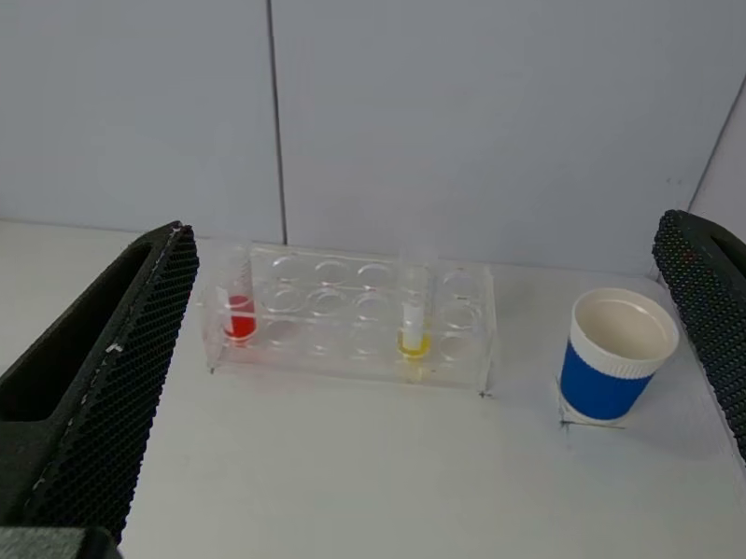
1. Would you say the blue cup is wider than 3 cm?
yes
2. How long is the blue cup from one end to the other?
10.7 cm
